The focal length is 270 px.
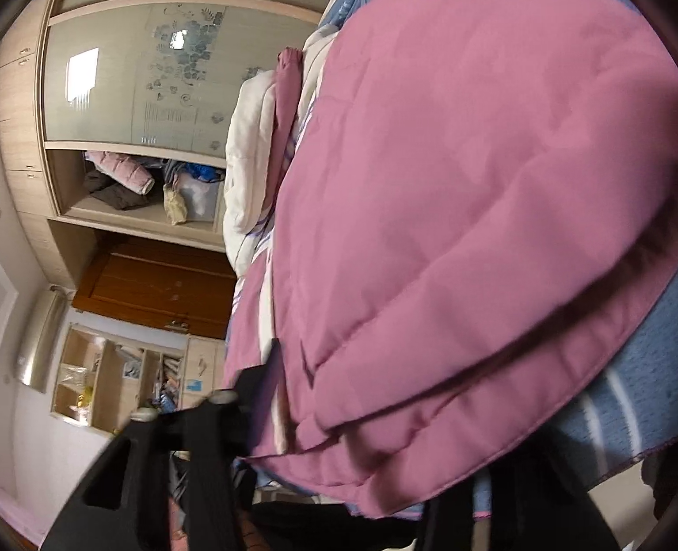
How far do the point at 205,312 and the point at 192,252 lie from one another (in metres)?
0.687

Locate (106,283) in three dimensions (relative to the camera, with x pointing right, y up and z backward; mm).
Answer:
(-2046, -67, -1759)

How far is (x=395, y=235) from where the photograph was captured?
0.203ft

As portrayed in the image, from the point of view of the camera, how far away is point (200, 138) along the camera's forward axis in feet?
3.408

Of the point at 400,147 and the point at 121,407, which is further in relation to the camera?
the point at 121,407

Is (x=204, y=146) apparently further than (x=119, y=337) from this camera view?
No

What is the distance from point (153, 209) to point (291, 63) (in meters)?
1.691

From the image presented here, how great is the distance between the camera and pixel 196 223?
1542 mm

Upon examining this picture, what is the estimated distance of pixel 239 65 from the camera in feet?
2.662

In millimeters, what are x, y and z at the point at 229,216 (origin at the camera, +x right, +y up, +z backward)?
(-179, 98, -414)

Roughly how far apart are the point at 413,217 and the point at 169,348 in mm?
2326

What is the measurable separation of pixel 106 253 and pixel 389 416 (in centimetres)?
292.3

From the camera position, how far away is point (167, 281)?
6.840 feet

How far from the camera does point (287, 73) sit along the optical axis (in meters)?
0.260

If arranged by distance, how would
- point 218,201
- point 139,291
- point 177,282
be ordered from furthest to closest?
point 177,282 > point 139,291 > point 218,201

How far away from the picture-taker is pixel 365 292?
0.069 meters

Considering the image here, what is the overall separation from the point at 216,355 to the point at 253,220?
1.626 m

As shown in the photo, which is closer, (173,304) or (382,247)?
(382,247)

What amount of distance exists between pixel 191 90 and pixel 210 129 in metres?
0.220

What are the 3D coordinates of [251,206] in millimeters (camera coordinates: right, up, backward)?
(-116, 92, -342)

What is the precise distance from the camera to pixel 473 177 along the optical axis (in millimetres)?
47

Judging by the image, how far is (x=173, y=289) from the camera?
2.075 metres

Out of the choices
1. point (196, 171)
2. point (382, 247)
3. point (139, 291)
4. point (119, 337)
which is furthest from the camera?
point (139, 291)
